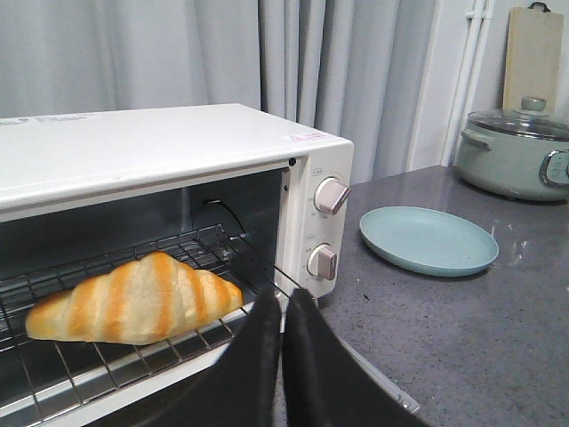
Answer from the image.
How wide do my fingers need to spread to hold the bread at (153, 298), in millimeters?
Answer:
roughly 62 mm
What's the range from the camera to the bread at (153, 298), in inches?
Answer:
roughly 12.9 in
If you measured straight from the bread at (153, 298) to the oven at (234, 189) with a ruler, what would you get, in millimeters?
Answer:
roughly 161 mm
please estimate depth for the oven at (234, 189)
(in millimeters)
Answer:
roughly 457 mm
